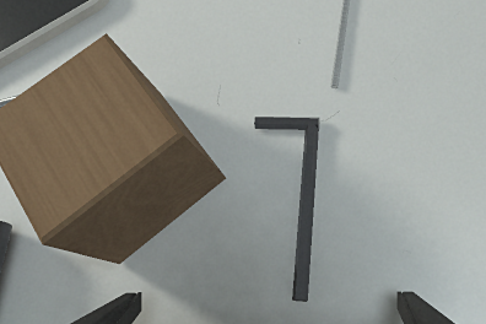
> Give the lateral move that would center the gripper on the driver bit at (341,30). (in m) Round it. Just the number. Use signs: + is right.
+0.03
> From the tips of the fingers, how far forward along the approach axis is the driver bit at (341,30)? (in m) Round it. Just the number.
0.05
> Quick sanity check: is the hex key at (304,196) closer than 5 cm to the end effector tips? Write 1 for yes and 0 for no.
1
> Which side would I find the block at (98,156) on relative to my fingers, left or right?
left
